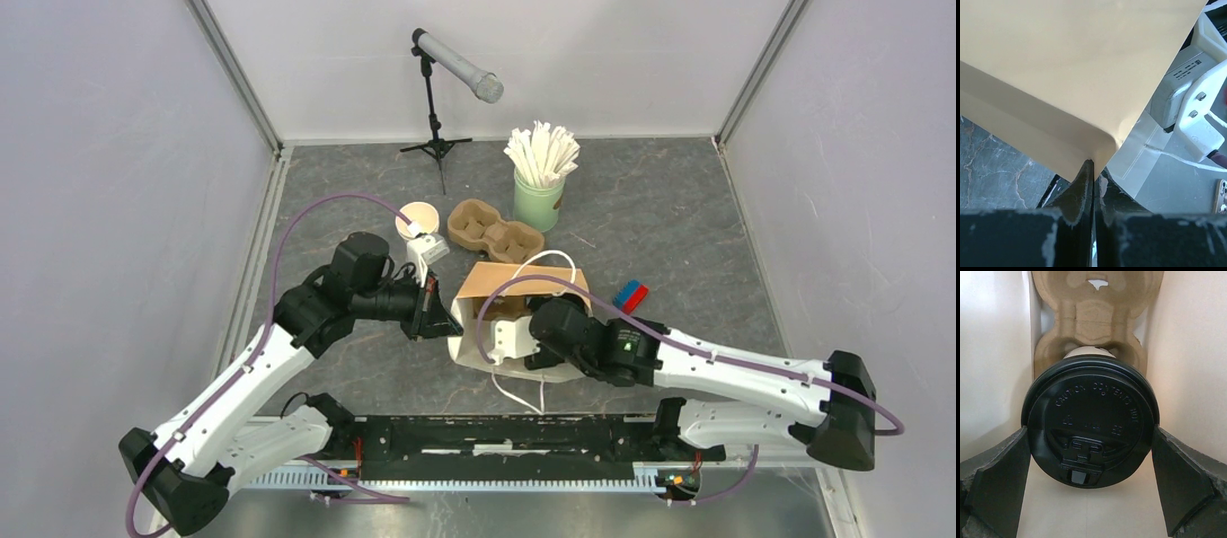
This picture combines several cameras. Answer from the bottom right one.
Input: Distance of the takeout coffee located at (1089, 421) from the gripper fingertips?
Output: 1.4 cm
